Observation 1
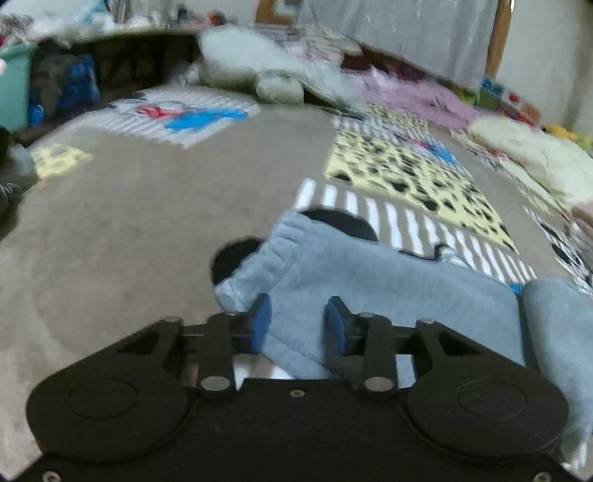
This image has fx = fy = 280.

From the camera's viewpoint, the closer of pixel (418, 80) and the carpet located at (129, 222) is the carpet located at (129, 222).
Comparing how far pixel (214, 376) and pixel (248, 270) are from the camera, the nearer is pixel (214, 376).
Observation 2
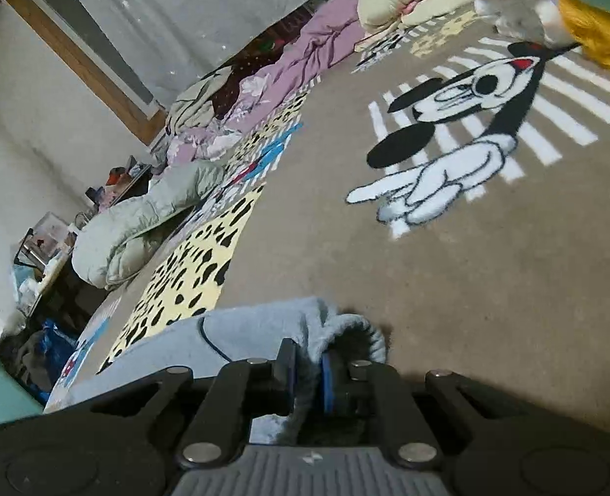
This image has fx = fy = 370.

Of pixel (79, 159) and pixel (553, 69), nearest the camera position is pixel (553, 69).
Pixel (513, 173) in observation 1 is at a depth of 0.774 metres.
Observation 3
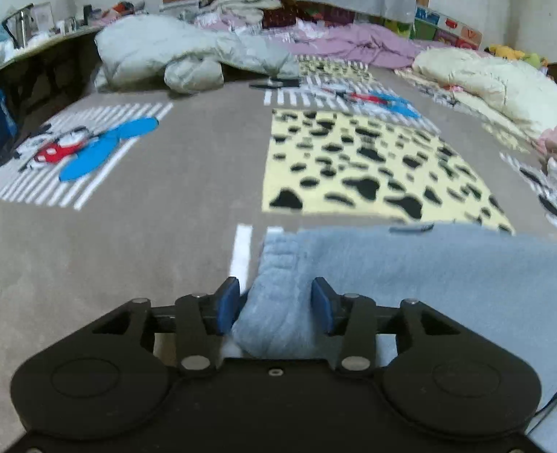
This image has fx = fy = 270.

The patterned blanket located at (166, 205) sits 0.228 metres from the camera.
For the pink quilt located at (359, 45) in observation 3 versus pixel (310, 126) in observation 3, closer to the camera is pixel (310, 126) in observation 3.
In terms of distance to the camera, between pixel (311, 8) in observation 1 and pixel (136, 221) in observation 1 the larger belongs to pixel (311, 8) in observation 1.
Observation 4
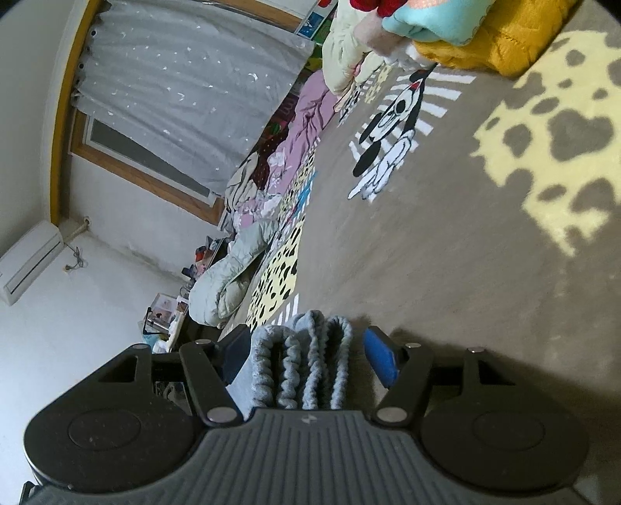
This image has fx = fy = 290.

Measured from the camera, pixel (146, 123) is 1.560 metres away.
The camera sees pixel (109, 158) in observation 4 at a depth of 1.831 metres.
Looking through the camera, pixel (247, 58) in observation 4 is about 1.301 metres away.
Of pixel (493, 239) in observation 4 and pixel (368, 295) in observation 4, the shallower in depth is pixel (493, 239) in observation 4.
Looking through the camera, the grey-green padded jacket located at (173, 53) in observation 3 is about 0.420 metres away.
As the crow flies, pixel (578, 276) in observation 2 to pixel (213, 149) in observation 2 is 1.283 metres.
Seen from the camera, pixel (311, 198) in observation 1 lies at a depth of 0.283 metres.
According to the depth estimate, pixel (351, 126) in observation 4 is 0.600 metres from the camera.
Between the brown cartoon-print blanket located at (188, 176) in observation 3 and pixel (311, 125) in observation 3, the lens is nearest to the brown cartoon-print blanket located at (188, 176) in observation 3.
